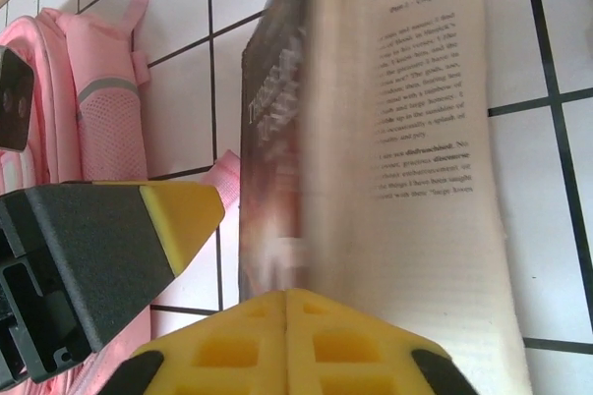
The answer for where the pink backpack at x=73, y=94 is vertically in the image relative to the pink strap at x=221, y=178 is up.
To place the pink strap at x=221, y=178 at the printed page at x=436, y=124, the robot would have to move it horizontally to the right in the image.
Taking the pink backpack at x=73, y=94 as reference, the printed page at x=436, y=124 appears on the right side in the photo.
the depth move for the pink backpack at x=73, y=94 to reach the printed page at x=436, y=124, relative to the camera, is closer
